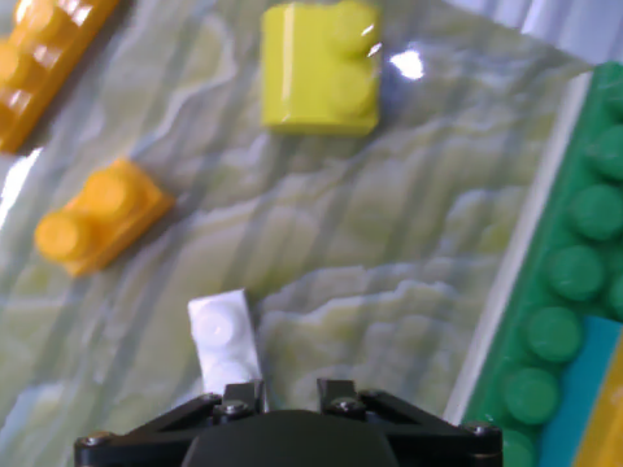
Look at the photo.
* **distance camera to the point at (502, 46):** 13.7in
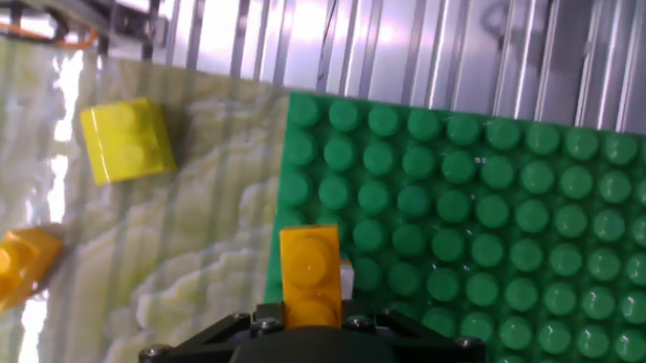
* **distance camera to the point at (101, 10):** 14.8in
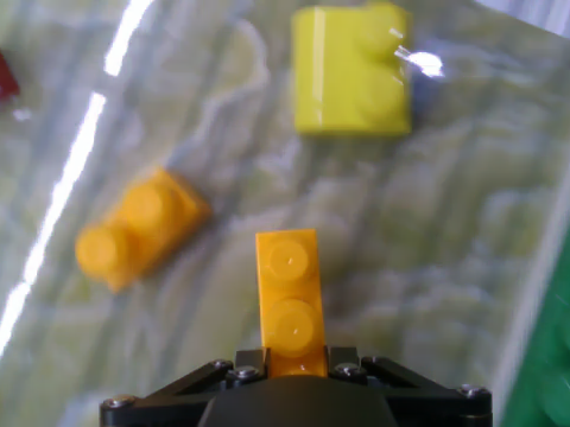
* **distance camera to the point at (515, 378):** 11.4in
